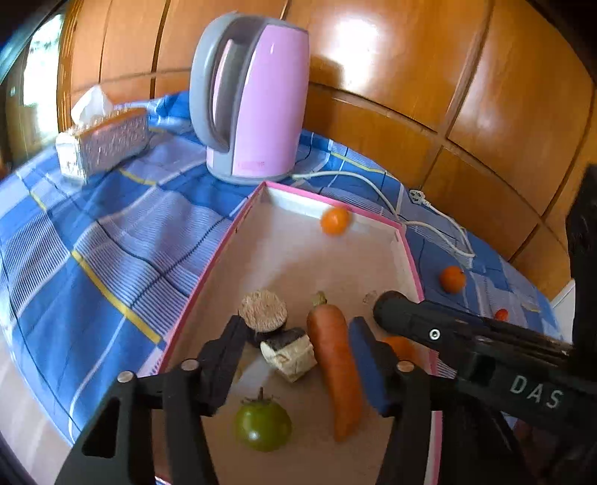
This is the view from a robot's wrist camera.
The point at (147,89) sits 43 cm from the camera.
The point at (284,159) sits 31 cm from the camera.
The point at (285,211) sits 28 cm from the camera.
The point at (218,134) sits 23 cm from the camera.
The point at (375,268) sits 25 cm from the camera.
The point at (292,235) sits 25 cm from the camera.
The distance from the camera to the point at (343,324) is 16 cm.
